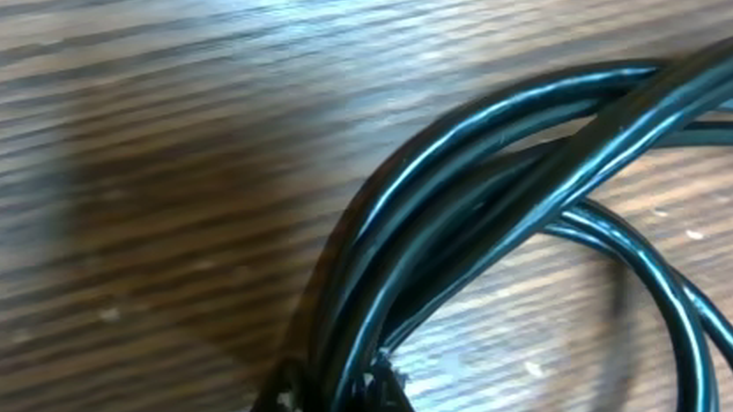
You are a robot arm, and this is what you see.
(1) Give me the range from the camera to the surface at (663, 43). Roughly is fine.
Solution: 11 cm.
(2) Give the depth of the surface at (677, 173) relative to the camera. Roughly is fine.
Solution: 11 cm.
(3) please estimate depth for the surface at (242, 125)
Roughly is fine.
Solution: 9 cm.
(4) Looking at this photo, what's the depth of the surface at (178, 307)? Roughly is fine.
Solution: 9 cm.
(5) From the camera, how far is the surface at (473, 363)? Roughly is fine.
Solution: 11 cm.
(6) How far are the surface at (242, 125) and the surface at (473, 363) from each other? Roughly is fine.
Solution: 6 cm.
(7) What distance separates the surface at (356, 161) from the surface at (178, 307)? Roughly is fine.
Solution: 4 cm.
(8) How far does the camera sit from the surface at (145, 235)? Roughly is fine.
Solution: 9 cm.
